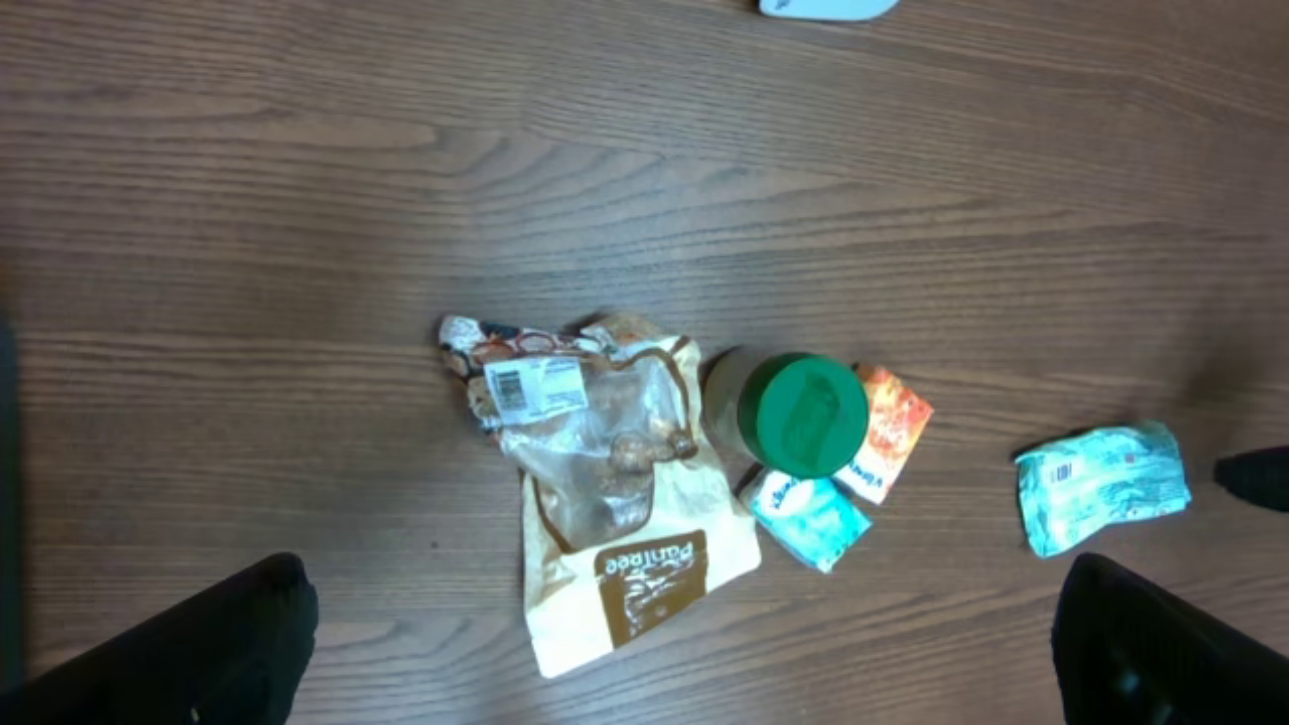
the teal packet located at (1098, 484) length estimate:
5.1 inches
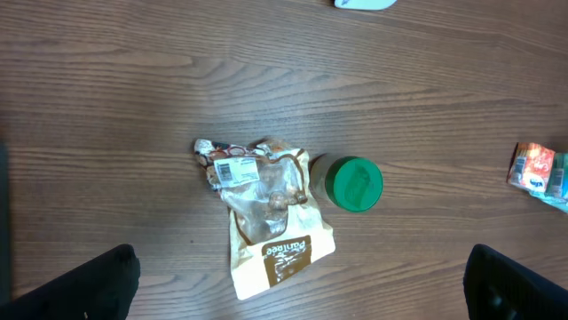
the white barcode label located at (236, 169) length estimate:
2.0 inches
